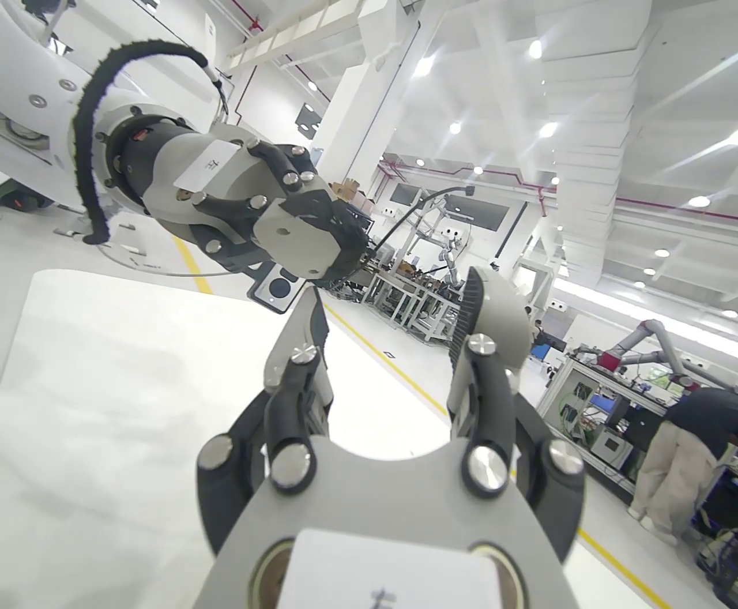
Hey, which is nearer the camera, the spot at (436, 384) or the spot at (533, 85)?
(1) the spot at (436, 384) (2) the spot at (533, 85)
(1) the spot at (436, 384)

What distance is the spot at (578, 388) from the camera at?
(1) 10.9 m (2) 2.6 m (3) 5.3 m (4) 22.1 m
(2) 2.6 m

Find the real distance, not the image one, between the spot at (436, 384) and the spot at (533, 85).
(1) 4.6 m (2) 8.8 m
(1) 4.6 m

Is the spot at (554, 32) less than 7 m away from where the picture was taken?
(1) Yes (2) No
(1) Yes

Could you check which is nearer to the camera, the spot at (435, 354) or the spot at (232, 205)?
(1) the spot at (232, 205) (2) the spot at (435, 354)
(1) the spot at (232, 205)

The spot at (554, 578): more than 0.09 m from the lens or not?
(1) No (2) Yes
(1) No

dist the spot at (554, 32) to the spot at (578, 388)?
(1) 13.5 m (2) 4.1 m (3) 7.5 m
(2) 4.1 m

